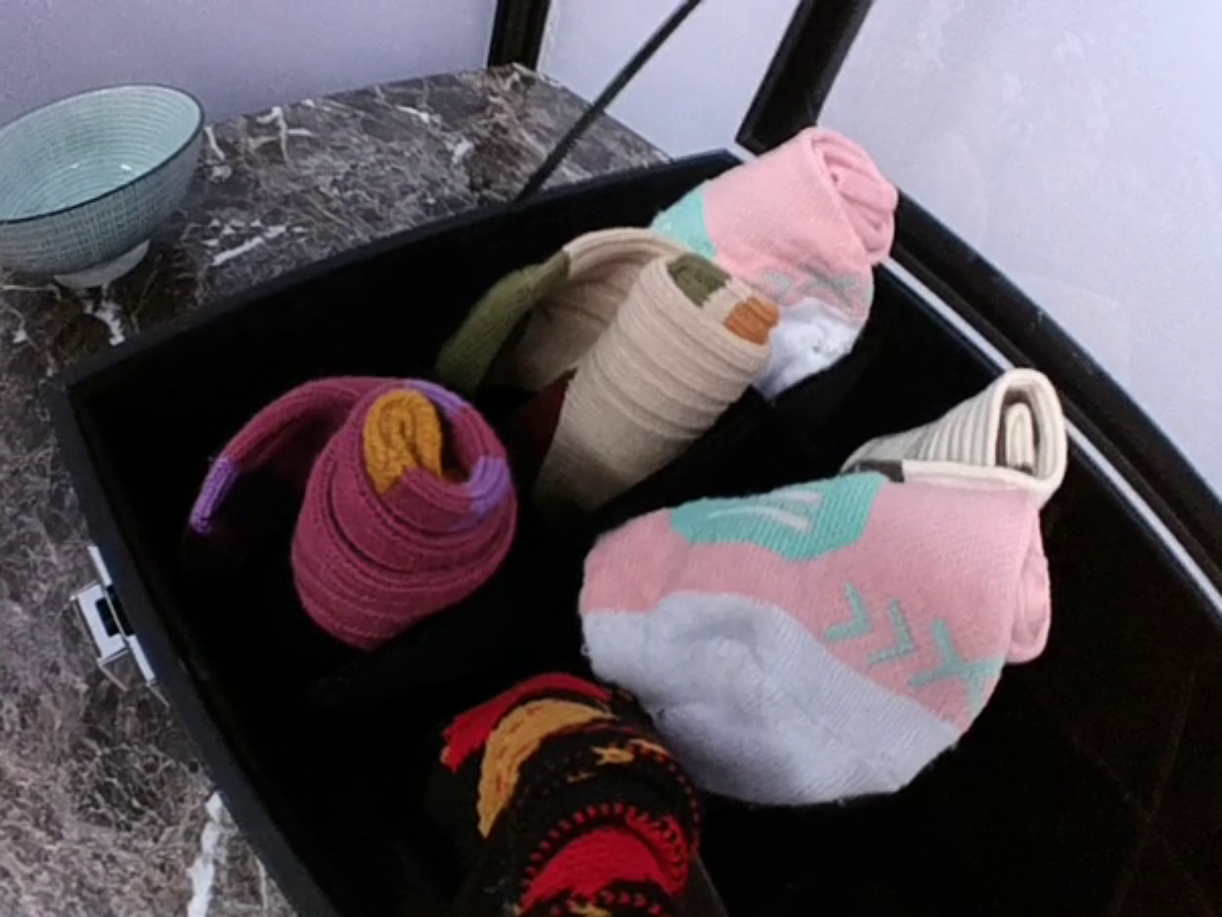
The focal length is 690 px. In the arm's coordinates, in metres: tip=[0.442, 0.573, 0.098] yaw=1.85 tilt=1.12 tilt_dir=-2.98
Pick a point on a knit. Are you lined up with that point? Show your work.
Knit: pixel (397, 470)
Going straight down, the gripper lands at: (512, 881)
Gap right in the picture ~ -0.034 m
Gap up in the picture ~ 0.045 m
Picture right, in the arm's axes = (cos(yaw), sin(yaw)) = (cos(1.85), sin(1.85)) = (-0.276, 0.961)
Picture up, in the arm's axes = (-sin(yaw), cos(yaw)) = (-0.961, -0.276)
Move = gap right * picture right + gap up * picture up = -0.034 * (-0.276, 0.961) + 0.045 * (-0.961, -0.276) = (-0.034, -0.045) m
New position = tip + move = (0.442, 0.573) + (-0.034, -0.045) = (0.408, 0.528) m
Distance to move = sqrt((-0.034)**2 + (-0.045)**2) = 0.056 m
Lined up (within 0.02 m)? 0.056 >= 0.02, so no
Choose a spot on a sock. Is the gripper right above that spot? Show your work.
Sock: pixel (812, 636)
Going straight down, the gripper lands at: (512, 881)
Gap right in the picture ~ 0.038 m
Gap up in the picture ~ 0.033 m
Picture right, in the arm's axes = (cos(yaw), sin(yaw)) = (cos(1.85), sin(1.85)) = (-0.276, 0.961)
Picture up, in the arm's axes = (-sin(yaw), cos(yaw)) = (-0.961, -0.276)
Move = gap right * picture right + gap up * picture up = 0.038 * (-0.276, 0.961) + 0.033 * (-0.961, -0.276) = (-0.042, 0.027) m
New position = tip + move = (0.442, 0.573) + (-0.042, 0.027) = (0.400, 0.600) m
Distance to move = sqrt((-0.042)**2 + 0.027**2) = 0.050 m
Lined up (within 0.02 m)? 0.050 >= 0.02, so no
